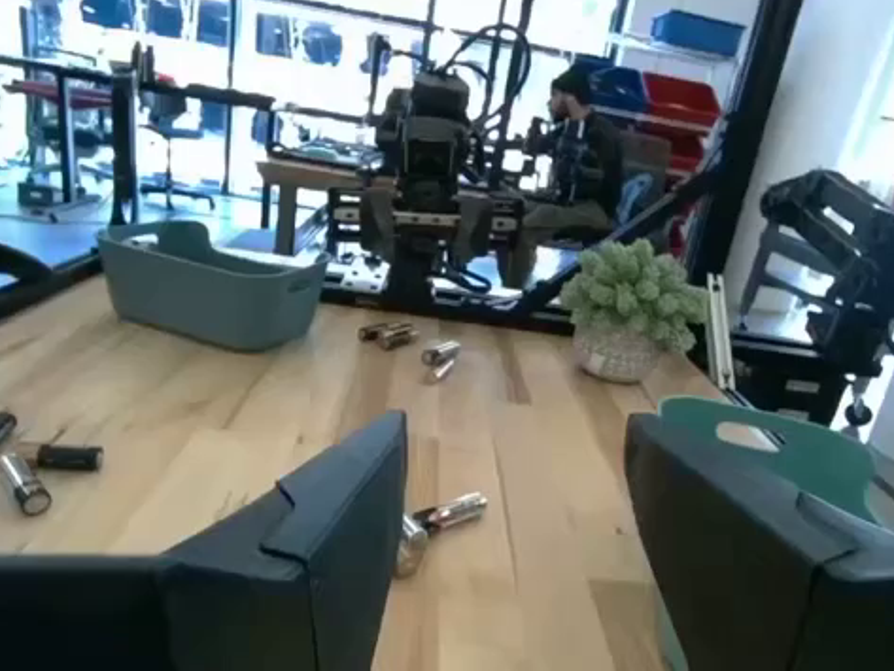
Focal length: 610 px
gripper approach distance the teal bin @ 231,301: 37.4 cm
